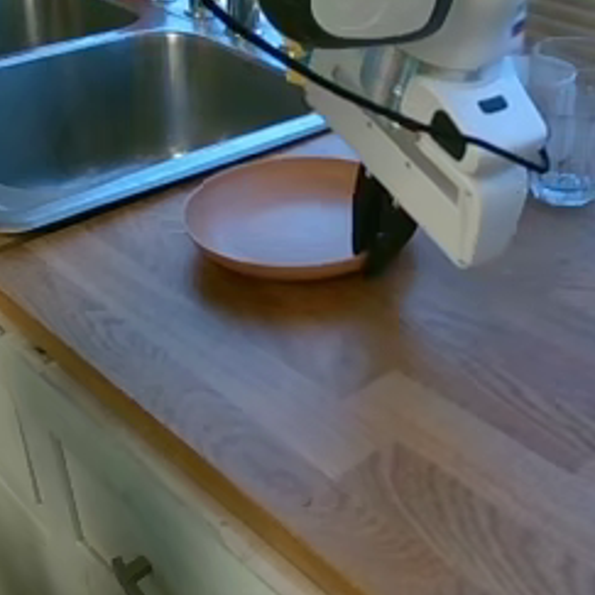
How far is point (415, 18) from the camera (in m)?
0.507
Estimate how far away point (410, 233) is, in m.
0.688
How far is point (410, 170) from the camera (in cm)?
63.3
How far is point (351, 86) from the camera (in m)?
0.662
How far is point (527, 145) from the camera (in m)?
0.575
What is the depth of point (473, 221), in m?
0.589
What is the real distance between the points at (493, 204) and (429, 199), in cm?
5.8
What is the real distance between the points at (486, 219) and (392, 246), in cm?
12.0
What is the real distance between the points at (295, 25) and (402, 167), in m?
0.163
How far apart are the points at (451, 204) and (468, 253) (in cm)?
3.3
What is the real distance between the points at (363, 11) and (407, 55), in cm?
7.2
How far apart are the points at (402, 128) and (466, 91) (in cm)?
5.6
